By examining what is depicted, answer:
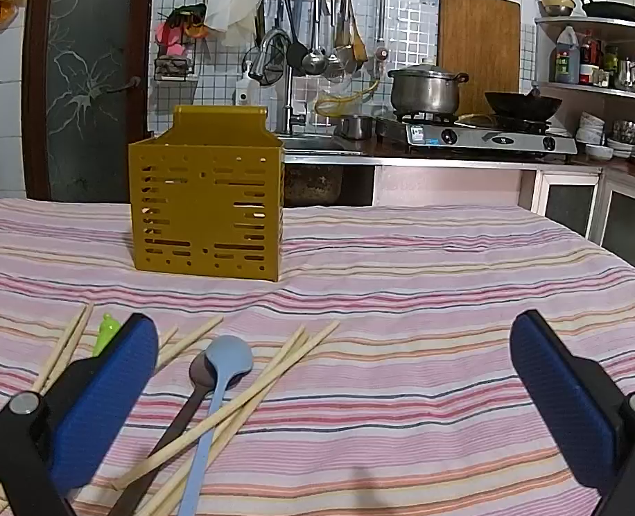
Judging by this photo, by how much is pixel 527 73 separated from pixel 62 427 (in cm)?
215.6

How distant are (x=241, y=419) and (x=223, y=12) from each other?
4.893ft

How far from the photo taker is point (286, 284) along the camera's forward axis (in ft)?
1.300

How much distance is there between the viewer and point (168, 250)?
16.28 inches

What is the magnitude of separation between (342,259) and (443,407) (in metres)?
0.241

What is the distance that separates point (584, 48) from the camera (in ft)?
5.015

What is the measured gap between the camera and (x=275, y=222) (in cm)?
40.4

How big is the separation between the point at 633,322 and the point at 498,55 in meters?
1.743

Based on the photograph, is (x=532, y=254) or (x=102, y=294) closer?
(x=102, y=294)

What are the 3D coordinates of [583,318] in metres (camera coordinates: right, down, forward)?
(0.233, 0.063, 0.325)

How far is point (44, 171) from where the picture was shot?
1.621 meters

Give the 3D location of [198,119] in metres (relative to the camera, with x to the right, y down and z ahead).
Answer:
(-0.132, -0.148, 0.439)

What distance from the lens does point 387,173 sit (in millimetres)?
1232

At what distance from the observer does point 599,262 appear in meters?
0.422

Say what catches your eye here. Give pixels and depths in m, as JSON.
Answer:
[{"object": "dark brown spoon", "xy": [138, 492], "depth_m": 0.172}, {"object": "steel pot", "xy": [428, 87], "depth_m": 1.300}, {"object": "dark brown door", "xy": [91, 39], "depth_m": 1.441}, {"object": "light blue spoon", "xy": [198, 468], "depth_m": 0.192}]

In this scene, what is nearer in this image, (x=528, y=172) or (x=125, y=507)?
(x=125, y=507)

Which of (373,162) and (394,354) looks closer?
(394,354)

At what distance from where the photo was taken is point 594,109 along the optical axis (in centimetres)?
173.4
